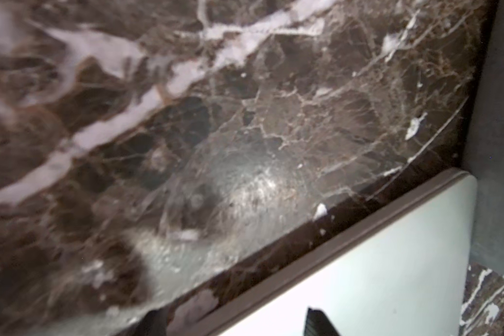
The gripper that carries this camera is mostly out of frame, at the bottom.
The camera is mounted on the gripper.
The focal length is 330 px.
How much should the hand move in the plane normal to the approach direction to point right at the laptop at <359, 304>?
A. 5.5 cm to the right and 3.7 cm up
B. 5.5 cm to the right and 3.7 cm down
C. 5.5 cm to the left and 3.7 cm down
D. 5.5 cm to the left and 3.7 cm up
B
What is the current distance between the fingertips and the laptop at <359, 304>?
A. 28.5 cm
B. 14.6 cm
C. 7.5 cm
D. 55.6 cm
C
